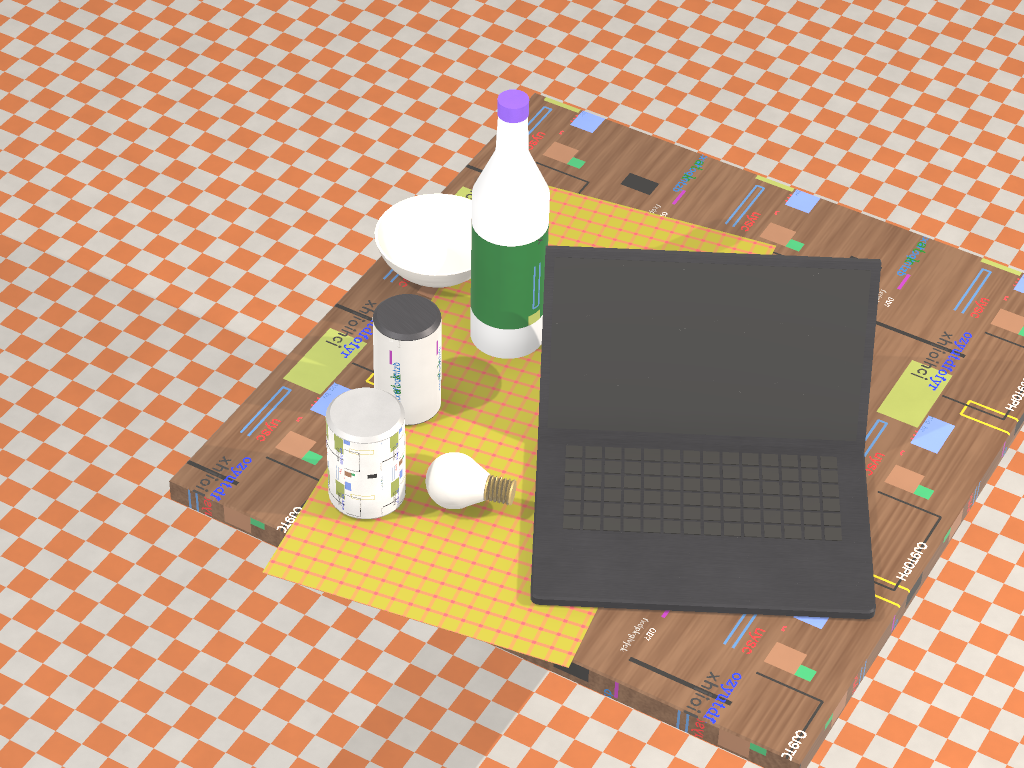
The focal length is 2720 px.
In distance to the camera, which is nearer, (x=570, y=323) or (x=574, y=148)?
(x=570, y=323)

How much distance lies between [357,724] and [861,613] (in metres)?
0.882

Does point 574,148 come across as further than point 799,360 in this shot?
Yes

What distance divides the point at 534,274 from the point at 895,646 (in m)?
0.872

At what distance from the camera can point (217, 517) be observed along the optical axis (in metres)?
2.622

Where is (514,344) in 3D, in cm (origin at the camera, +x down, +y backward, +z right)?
(-4.0, -274.4, 0.3)

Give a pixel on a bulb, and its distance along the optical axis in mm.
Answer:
(465, 483), 2568 mm

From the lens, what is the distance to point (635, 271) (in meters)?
2.592

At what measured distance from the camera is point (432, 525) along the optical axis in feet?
8.487

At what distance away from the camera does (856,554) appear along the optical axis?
255.4 cm

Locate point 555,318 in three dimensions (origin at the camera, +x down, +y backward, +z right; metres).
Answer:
(-0.063, -2.612, 0.042)

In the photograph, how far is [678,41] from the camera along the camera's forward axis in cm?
418.5

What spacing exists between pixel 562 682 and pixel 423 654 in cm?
17.2

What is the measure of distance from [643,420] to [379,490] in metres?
0.275

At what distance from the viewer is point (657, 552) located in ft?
8.370

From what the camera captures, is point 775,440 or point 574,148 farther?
point 574,148

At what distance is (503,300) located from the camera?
2702 mm

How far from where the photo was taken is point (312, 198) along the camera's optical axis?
389.6 centimetres

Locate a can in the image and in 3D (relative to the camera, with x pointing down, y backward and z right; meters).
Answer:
[366, 453], at (0.064, -2.524, -0.135)
